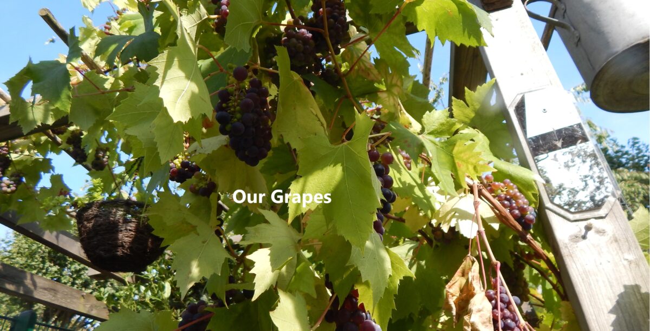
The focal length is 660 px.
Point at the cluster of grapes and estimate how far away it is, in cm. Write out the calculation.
Location: (246, 117)
Edge pixels: (238, 67), (253, 165)
Apparent size = sqrt((253 - 238)**2 + (165 - 67)**2) = 99 px
Actual size ~ 14.1 cm
Distance from the camera = focal length * actual size / apparent size = 660 * 14.1 / 99 = 94.0 cm
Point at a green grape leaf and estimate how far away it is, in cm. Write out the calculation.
Location: (338, 181)
Edge pixels: (325, 137), (353, 244)
Apparent size = sqrt((353 - 325)**2 + (244 - 137)**2) = 111 px
Actual size ~ 14.3 cm
Distance from the camera = focal length * actual size / apparent size = 660 * 14.3 / 111 = 85.0 cm
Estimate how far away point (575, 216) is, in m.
1.018
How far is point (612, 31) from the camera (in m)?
0.985
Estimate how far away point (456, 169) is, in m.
1.003
